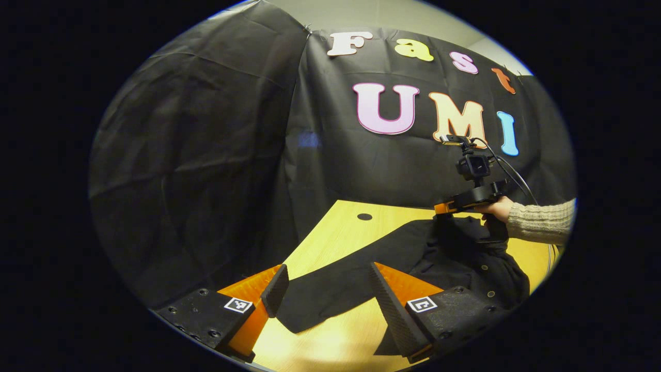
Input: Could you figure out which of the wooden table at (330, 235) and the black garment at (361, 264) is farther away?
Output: the wooden table
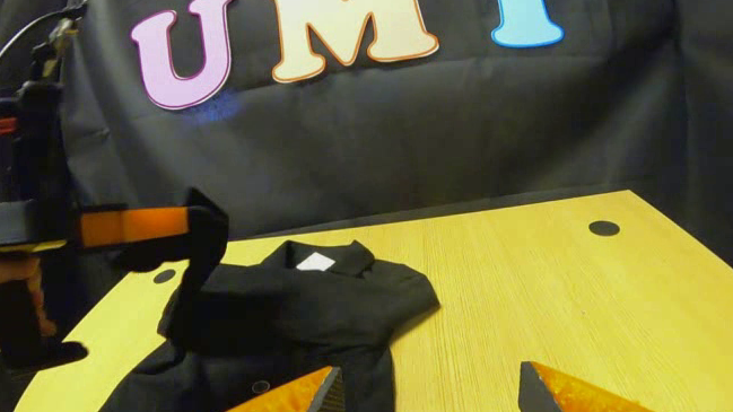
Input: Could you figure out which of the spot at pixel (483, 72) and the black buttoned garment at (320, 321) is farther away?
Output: the spot at pixel (483, 72)
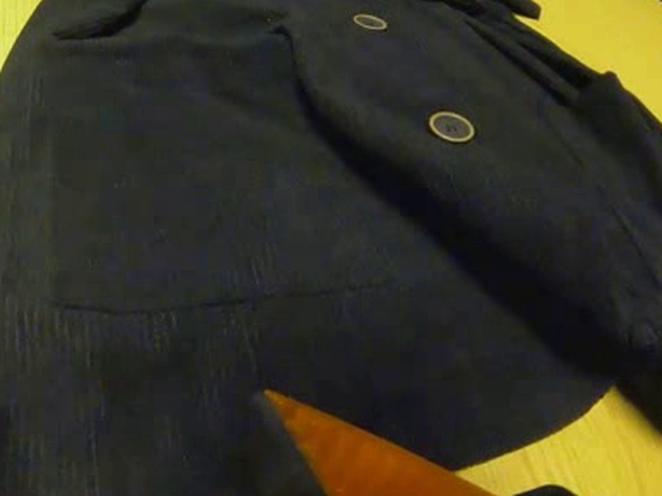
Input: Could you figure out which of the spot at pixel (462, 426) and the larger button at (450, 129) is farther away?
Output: the larger button at (450, 129)
